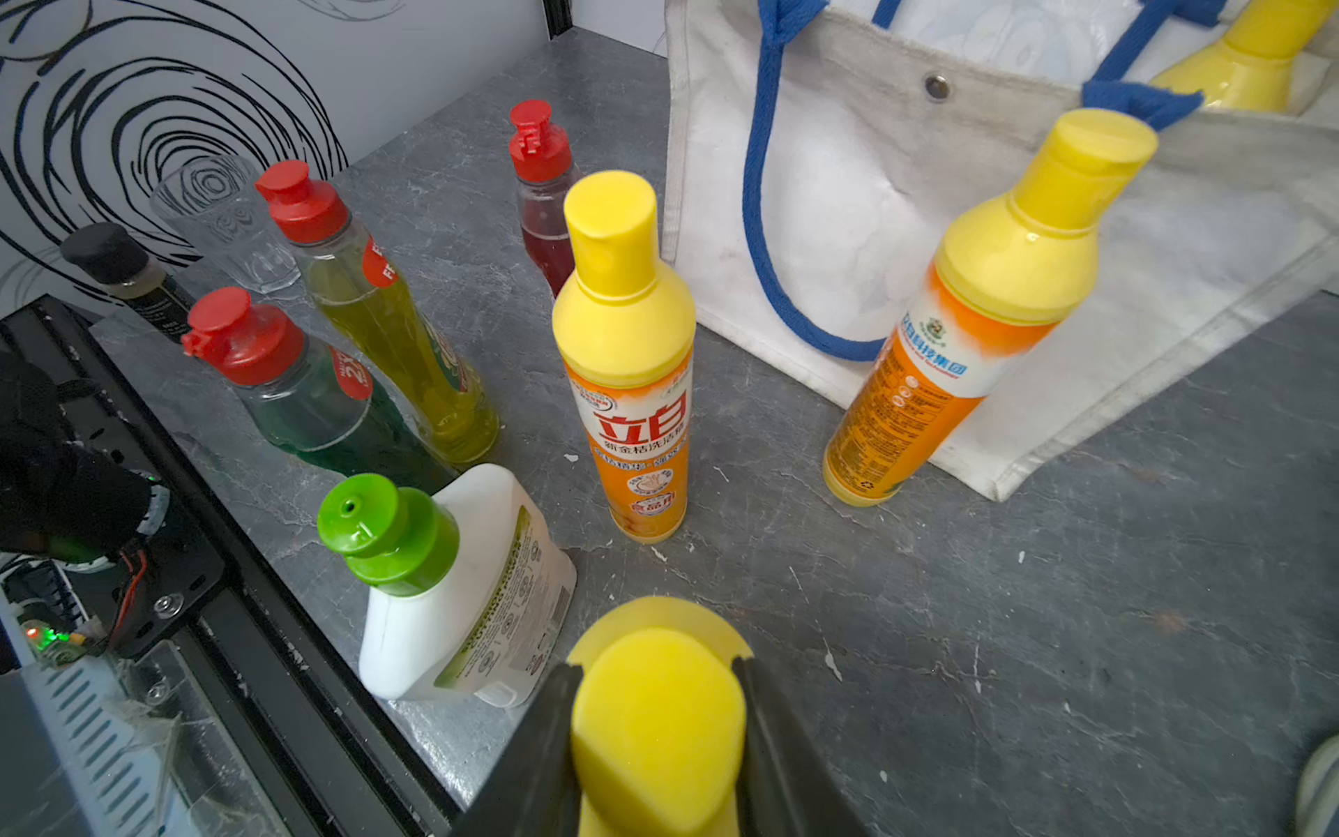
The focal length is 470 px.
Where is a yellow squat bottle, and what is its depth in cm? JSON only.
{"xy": [1011, 274], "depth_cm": 16.7}
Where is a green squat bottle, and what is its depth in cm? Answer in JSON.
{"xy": [356, 283], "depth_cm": 24.0}
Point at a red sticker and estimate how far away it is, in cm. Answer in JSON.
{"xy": [351, 373], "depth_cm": 21.2}
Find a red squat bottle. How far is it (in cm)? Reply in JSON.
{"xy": [541, 152], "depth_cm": 22.9}
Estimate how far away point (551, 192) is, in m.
0.245
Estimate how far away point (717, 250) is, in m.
0.372
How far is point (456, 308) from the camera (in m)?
0.449
